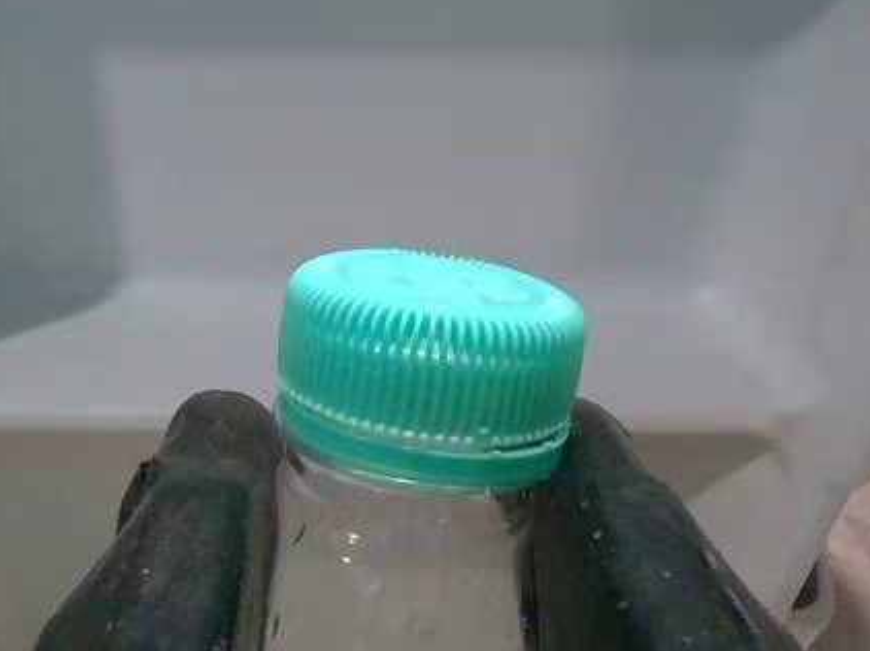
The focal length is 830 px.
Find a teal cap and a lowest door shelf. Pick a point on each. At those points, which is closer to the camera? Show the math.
Teal cap: at (431, 363), depth ≈ 7.2 cm
Lowest door shelf: at (157, 371), depth ≈ 25.3 cm
Comparison: 7.2 < 25.3
Closer: teal cap
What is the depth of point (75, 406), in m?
0.242
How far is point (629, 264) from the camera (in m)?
0.277
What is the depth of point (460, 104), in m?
0.248
